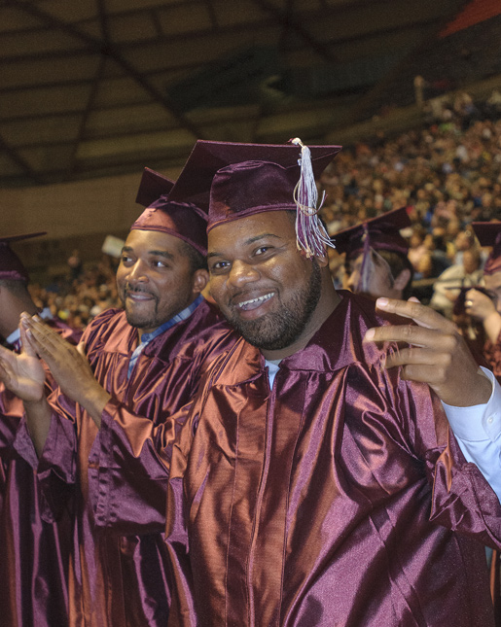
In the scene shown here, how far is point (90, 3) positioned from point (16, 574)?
1134 cm

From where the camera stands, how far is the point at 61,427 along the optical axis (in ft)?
8.39

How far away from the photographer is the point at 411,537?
1.59 metres

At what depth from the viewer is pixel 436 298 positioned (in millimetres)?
6211

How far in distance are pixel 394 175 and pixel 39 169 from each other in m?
8.84

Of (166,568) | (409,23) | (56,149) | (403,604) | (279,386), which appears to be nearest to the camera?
(403,604)

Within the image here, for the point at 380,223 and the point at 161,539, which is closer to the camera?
the point at 161,539

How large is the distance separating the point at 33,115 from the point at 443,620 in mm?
14590

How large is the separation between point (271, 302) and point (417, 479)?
22.6 inches

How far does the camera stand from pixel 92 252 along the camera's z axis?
16.2 metres

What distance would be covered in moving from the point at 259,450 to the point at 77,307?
41.5ft

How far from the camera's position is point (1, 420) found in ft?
9.43

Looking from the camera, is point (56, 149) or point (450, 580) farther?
point (56, 149)

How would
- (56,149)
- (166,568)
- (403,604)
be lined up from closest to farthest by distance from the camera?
(403,604) < (166,568) < (56,149)

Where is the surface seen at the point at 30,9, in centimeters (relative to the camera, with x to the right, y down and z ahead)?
(-376, -520, 1161)

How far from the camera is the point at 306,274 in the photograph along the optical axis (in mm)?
1841

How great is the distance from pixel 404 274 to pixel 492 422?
2242mm

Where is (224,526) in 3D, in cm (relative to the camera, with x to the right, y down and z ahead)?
(-7, 55, 174)

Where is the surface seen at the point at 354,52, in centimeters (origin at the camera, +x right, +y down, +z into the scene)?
(214, -538, 1396)

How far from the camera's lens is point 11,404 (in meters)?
2.92

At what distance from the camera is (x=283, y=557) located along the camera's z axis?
63.1 inches

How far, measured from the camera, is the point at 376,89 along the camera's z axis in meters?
14.3

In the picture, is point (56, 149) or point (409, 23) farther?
point (56, 149)
